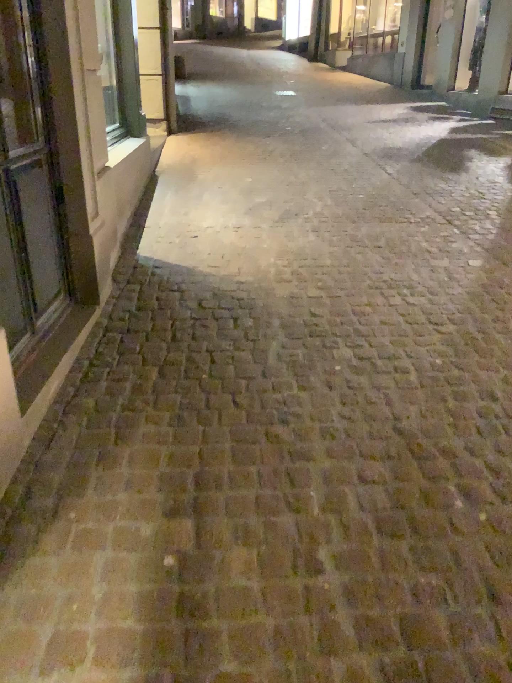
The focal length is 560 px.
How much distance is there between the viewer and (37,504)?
1674mm

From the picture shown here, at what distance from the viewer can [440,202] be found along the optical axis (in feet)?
15.3

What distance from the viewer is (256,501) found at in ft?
5.63

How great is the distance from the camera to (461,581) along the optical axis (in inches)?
58.7

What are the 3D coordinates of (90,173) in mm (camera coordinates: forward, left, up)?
(2752, 800, 782)

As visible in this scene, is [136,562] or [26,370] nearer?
[136,562]

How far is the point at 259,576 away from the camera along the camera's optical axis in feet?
4.87

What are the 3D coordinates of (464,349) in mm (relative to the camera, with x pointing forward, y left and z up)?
(2582, -956, -71)

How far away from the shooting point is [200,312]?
2824 mm

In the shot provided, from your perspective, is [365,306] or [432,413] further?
[365,306]

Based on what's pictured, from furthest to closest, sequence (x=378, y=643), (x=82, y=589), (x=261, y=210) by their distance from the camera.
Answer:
(x=261, y=210) → (x=82, y=589) → (x=378, y=643)

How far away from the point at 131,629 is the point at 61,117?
6.80 feet

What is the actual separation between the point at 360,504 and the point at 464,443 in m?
0.52

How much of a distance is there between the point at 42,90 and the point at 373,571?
85.3 inches

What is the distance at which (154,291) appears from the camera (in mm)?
3031

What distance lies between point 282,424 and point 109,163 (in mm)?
2218

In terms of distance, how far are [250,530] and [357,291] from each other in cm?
179

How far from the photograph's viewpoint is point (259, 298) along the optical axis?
9.80ft

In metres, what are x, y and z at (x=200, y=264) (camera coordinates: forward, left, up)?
(3.39, 0.33, 0.42)

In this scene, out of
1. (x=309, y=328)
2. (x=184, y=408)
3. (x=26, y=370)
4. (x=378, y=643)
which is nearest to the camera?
(x=378, y=643)

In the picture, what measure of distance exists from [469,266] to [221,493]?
2420mm

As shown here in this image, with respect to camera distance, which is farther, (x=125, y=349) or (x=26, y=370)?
(x=125, y=349)

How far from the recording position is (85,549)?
154 cm
